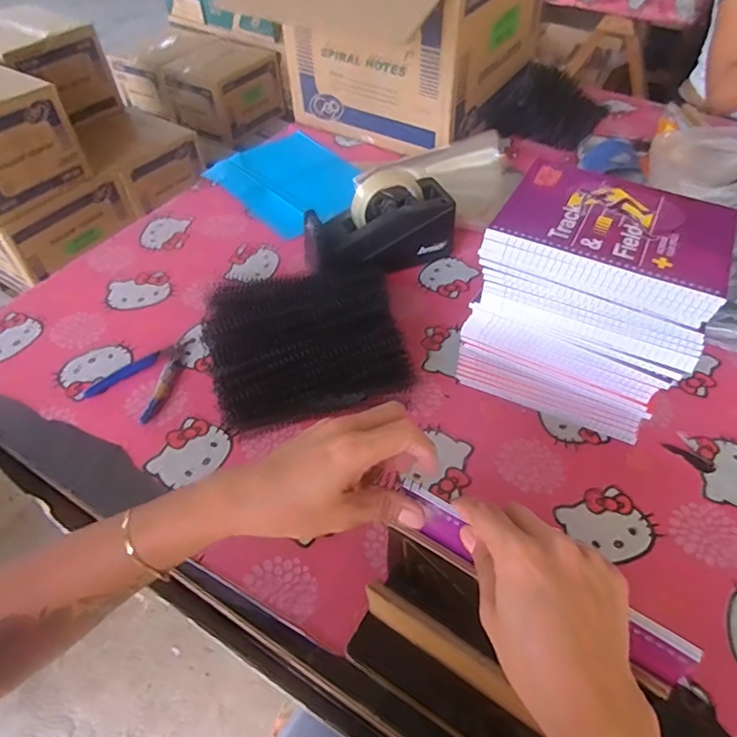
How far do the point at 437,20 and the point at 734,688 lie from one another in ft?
2.857

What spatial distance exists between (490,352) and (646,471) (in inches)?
7.83

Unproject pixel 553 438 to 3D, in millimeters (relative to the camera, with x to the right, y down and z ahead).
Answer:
(198, 74, 568)

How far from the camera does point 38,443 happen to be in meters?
0.591

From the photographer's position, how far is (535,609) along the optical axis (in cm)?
27.9

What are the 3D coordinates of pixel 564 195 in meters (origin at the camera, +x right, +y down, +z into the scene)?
(0.189, -0.167, 0.500)

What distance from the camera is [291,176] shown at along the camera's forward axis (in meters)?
0.913

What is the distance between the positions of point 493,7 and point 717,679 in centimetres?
94.2

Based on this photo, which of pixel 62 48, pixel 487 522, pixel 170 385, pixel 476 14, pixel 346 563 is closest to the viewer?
pixel 487 522

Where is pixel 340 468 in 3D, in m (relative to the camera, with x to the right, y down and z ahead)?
(-0.017, 0.062, 0.342)

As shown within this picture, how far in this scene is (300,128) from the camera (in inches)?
41.48

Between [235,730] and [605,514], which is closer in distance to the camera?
[605,514]

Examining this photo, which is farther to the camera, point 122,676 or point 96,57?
point 96,57

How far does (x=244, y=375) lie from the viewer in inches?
22.72

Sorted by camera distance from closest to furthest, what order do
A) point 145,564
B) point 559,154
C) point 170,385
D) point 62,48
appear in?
point 145,564
point 170,385
point 559,154
point 62,48

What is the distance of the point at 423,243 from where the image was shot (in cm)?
73.6

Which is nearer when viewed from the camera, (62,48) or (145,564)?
(145,564)

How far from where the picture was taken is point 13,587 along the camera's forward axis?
344 millimetres

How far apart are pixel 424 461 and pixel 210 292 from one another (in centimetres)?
45.8

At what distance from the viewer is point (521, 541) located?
29.5cm

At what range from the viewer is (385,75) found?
35.46 inches

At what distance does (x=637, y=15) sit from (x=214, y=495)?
88.01 inches

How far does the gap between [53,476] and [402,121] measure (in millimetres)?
761
